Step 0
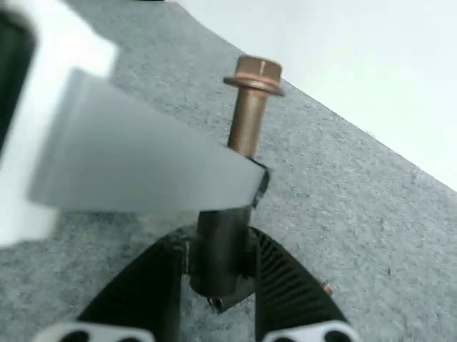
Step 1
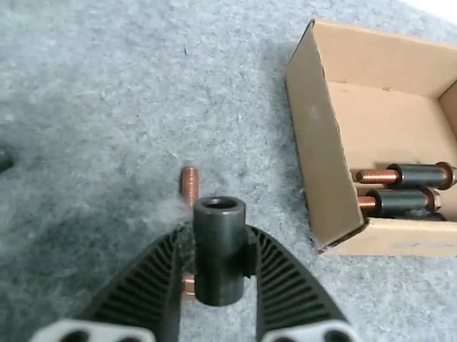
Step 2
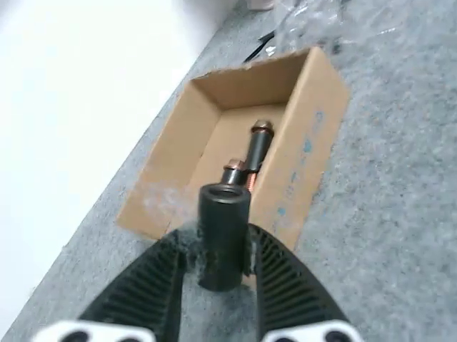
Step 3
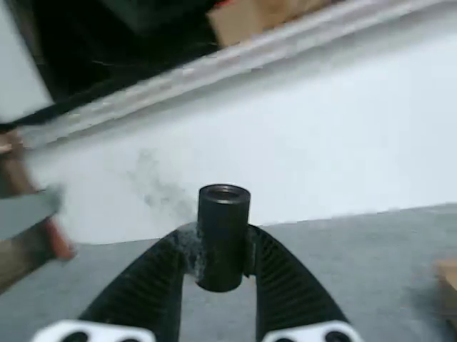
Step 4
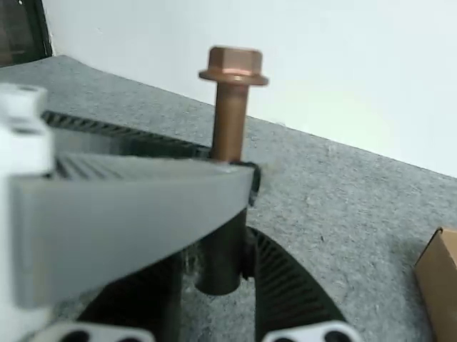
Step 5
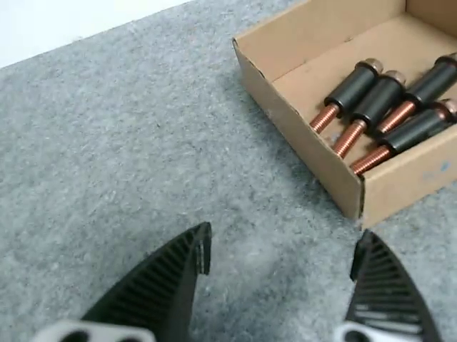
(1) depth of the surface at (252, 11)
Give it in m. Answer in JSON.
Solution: {"estimate_m": 0.336}
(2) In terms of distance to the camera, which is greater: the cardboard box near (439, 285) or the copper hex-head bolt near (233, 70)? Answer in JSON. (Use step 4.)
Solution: {"estimate": "cardboard box"}
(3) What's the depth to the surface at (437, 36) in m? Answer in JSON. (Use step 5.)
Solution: {"estimate_m": 0.238}
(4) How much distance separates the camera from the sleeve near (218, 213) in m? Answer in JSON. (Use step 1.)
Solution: {"estimate_m": 0.109}
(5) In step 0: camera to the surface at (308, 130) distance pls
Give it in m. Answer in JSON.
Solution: {"estimate_m": 0.428}
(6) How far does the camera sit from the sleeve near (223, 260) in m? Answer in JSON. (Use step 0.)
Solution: {"estimate_m": 0.113}
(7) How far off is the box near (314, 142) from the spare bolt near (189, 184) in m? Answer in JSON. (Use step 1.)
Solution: {"estimate_m": 0.080}
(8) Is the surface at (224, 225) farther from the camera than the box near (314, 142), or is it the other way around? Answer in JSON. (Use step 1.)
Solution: {"estimate": "box near (314, 142)"}
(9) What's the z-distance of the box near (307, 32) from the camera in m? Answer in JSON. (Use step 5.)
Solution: {"estimate_m": 0.243}
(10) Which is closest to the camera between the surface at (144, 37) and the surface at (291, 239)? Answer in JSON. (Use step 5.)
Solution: {"estimate": "surface at (291, 239)"}
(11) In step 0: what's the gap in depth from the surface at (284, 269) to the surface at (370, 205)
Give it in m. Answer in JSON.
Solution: {"estimate_m": 0.239}
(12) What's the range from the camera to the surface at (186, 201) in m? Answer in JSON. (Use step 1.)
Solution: {"estimate_m": 0.179}
